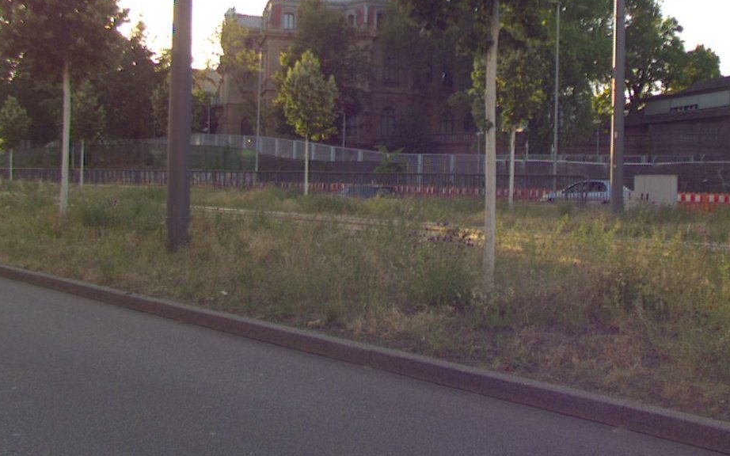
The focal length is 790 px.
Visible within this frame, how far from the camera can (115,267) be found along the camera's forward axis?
9304 mm

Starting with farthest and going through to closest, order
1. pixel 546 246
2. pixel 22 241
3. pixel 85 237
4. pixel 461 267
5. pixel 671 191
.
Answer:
pixel 671 191 → pixel 85 237 → pixel 22 241 → pixel 546 246 → pixel 461 267

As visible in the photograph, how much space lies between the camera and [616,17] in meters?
21.4

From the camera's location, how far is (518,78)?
2309 cm

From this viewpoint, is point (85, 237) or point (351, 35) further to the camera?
point (351, 35)

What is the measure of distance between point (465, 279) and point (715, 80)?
72.8 meters

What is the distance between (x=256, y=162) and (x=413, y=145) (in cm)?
1572

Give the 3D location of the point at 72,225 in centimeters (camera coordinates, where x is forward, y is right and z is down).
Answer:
(1469, -530, -8)

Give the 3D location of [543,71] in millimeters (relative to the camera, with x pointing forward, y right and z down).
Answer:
(24090, 5582, -4742)

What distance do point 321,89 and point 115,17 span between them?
1569cm

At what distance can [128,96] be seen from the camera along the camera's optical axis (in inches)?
2783

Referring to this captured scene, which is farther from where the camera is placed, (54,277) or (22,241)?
(22,241)

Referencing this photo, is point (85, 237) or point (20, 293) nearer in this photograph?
point (20, 293)

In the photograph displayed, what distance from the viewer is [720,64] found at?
76.7 metres

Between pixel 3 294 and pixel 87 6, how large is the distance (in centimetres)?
693

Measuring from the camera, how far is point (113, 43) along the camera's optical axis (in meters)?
14.7

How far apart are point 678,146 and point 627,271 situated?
5697 centimetres

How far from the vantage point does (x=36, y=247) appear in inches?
470

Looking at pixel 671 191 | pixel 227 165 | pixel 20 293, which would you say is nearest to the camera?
pixel 20 293

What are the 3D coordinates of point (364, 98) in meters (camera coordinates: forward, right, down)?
(69.84, 0.06, -11.23)

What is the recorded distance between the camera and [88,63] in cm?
1498

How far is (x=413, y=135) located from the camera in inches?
2588

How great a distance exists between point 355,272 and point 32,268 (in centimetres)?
424
